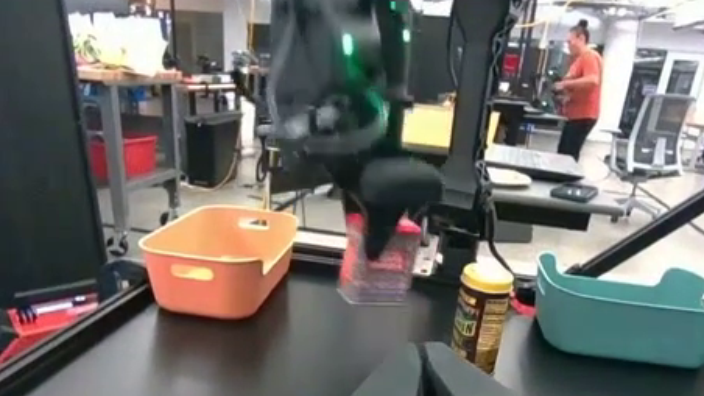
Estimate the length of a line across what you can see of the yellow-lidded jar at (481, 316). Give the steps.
True span ≈ 4.6 cm
Edge pixels: (456, 312), (504, 321)
Apparent span = sqrt((504 - 456)^2 + (321 - 312)^2) = 49 px
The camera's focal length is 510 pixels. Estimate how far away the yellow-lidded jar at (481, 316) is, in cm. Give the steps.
Depth = focal length * true span / apparent span = 510 * 4.6 / 49 = 47.9 cm
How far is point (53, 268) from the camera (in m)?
1.635
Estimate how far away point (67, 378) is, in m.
0.453
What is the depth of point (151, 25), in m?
2.737
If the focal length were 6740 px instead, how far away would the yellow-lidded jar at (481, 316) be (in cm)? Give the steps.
Depth = focal length * true span / apparent span = 6740 * 4.6 / 49 = 632.7 cm
